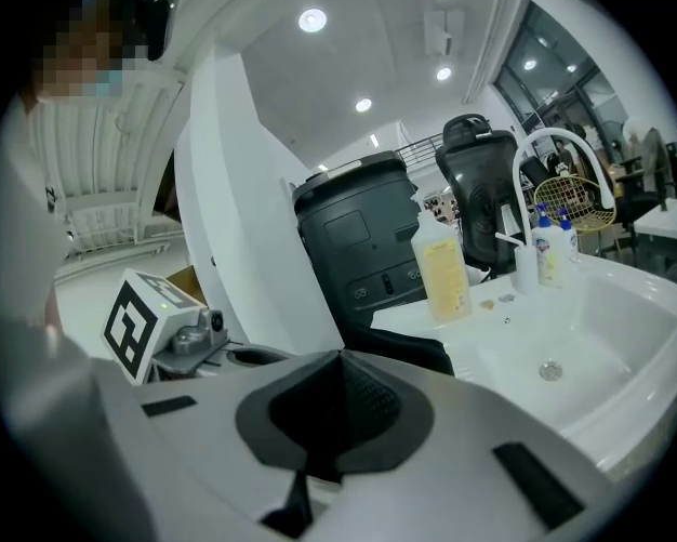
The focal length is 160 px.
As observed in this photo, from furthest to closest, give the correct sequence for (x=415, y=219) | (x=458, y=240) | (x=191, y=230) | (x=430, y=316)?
(x=191, y=230) → (x=415, y=219) → (x=430, y=316) → (x=458, y=240)

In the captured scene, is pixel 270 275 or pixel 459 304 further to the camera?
pixel 270 275

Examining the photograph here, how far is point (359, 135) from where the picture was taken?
4.63 meters

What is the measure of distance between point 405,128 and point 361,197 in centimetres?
646.5

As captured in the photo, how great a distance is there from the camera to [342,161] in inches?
200.13

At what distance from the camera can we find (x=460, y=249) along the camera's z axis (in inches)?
11.68

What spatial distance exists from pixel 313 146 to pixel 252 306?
238.27 inches

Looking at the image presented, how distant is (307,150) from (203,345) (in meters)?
6.34

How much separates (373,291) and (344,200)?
1.241 feet

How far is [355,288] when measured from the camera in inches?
25.75

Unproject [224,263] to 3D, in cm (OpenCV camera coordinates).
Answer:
(-36.6, -2.4, 46.2)

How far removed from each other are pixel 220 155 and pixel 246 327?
565mm

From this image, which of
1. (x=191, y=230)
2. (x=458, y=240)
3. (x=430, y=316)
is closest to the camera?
(x=458, y=240)

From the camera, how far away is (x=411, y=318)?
0.42 metres

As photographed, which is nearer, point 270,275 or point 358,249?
point 270,275

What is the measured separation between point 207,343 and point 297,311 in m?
0.39

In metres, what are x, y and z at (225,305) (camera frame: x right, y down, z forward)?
(-0.861, 0.264, 1.088)

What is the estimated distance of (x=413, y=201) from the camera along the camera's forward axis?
0.59m

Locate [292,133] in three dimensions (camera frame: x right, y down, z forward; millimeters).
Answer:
(-1401, -4164, 3990)

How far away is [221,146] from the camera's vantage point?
36.8cm

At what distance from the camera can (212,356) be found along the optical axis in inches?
4.24

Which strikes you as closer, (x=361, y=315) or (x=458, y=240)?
(x=458, y=240)

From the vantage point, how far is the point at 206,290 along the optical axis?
3.452 ft
